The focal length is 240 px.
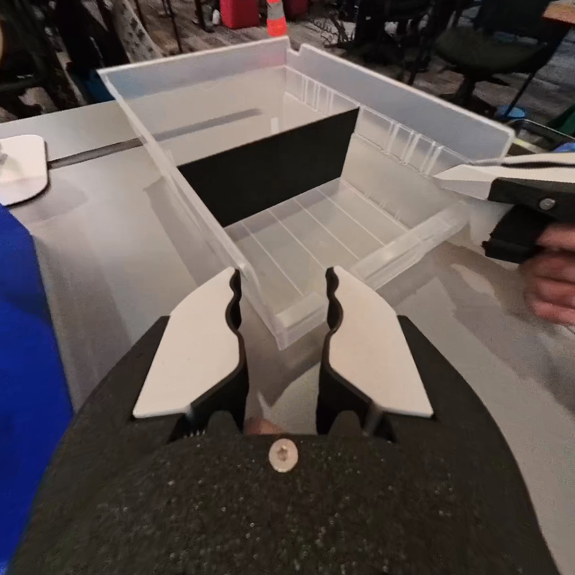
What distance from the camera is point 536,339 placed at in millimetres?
192

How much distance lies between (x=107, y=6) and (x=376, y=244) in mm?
2430

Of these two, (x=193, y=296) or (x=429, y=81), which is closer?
(x=193, y=296)

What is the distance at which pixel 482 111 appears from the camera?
1616mm

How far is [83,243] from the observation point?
0.24 meters

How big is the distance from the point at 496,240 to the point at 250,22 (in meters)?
4.62

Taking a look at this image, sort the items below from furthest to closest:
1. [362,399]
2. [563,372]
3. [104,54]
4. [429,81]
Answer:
[429,81] > [104,54] > [563,372] > [362,399]

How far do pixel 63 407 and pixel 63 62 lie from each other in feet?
11.97

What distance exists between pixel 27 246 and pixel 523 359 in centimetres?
43.2

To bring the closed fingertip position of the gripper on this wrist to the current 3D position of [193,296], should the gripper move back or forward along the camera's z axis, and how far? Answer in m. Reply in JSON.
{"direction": "back", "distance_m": 0.042}

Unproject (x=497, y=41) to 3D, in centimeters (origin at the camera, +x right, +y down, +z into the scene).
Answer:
(117.5, -137.9, 135.1)

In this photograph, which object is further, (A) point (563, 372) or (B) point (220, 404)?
(A) point (563, 372)

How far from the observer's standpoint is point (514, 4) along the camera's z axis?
1.33 m

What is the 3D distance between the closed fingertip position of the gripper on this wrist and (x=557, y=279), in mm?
179

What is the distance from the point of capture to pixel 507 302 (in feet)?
0.69

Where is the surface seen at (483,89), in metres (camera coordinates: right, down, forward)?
(1.751, -1.775, 2.158)

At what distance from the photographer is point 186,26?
10.398 feet

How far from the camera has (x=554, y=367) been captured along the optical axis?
0.18 meters

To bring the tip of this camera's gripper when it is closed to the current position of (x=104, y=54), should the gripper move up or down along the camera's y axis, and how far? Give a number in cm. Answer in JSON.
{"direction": "up", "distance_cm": 139.8}

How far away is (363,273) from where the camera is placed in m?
0.16

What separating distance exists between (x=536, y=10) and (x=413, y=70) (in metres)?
0.74

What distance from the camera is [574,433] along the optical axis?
0.516 feet

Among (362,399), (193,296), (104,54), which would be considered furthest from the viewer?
(104,54)

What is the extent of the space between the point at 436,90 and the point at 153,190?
2.81m

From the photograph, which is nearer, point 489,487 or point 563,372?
point 489,487

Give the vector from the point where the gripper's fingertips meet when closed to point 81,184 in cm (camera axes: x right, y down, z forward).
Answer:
(-25.0, -11.7, 15.2)

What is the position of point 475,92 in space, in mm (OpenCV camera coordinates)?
(1641, -1701, 2103)
